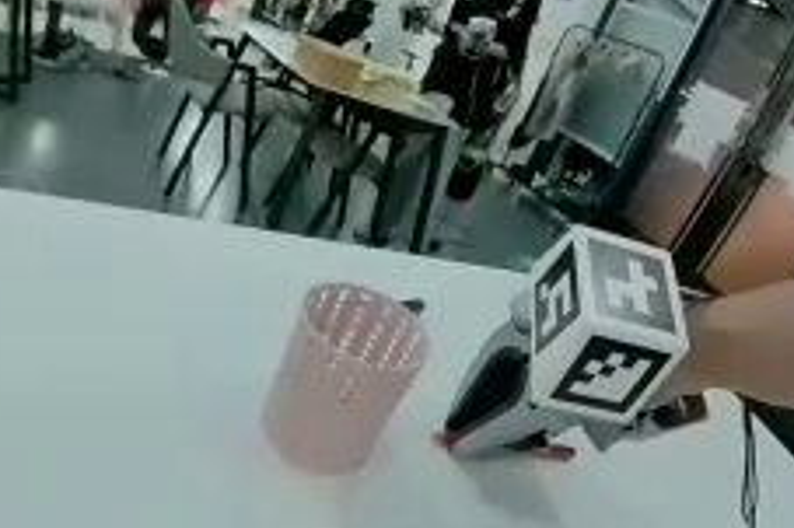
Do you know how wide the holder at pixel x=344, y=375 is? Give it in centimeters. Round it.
Around 8 centimeters
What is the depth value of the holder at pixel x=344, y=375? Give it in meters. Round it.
Around 0.30 meters
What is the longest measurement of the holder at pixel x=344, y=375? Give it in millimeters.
Around 128 millimeters
